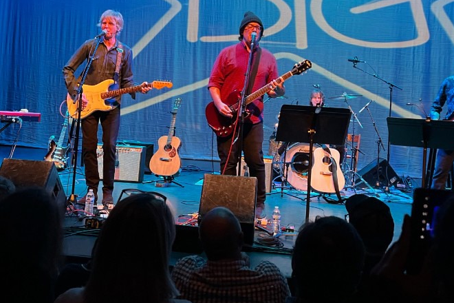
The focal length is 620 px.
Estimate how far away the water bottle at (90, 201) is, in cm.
671.7
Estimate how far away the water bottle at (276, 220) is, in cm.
626.6
